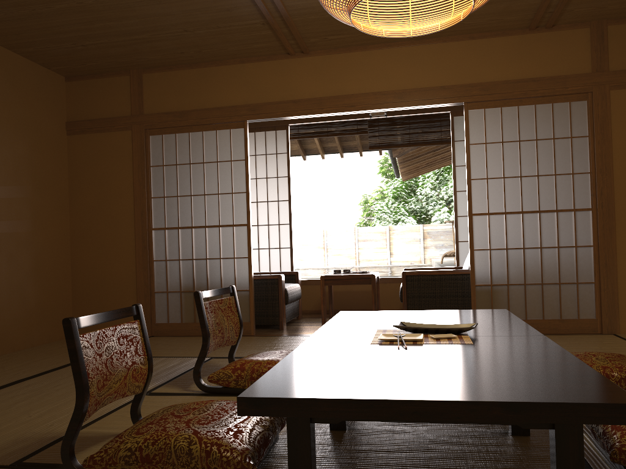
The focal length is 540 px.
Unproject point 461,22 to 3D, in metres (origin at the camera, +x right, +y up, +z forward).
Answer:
(1.17, 1.76, 4.26)

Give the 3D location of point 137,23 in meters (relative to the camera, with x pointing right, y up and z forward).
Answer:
(-1.32, 1.67, 4.08)

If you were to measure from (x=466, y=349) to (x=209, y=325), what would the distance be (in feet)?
4.84

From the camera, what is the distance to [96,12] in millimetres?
3875

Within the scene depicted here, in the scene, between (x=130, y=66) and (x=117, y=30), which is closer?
(x=117, y=30)

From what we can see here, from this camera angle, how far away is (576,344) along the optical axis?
12.9 feet

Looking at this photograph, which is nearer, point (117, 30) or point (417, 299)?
point (117, 30)

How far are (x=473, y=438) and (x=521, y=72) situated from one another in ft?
11.1

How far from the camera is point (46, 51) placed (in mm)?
4563

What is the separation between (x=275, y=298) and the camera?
5178 mm

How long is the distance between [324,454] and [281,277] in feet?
10.7

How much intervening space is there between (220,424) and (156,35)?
3477mm

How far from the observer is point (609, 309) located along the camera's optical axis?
4293 millimetres

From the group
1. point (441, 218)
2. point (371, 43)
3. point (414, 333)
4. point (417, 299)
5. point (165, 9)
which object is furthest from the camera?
point (441, 218)

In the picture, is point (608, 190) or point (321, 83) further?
point (321, 83)

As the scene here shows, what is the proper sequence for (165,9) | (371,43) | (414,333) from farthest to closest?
(371,43)
(165,9)
(414,333)

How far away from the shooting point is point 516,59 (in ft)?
14.6

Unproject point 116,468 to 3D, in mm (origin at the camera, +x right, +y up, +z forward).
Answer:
(-625, -711, 1722)

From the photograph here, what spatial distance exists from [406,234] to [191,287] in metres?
5.81

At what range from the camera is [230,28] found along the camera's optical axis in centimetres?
423

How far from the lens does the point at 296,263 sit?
41.8 ft

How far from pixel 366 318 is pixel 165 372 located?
1377 millimetres

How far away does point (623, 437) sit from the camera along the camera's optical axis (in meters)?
1.68
